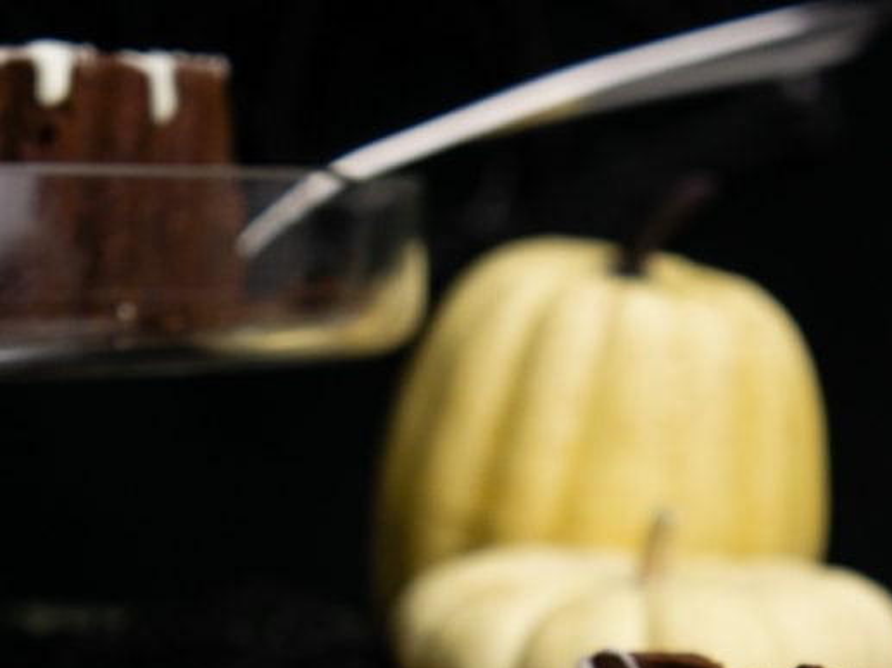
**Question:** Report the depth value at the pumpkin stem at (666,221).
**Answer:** 0.635 m.

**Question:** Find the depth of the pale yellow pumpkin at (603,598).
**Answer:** 0.561 m.

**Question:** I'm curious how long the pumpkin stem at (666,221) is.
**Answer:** 0.026 m.

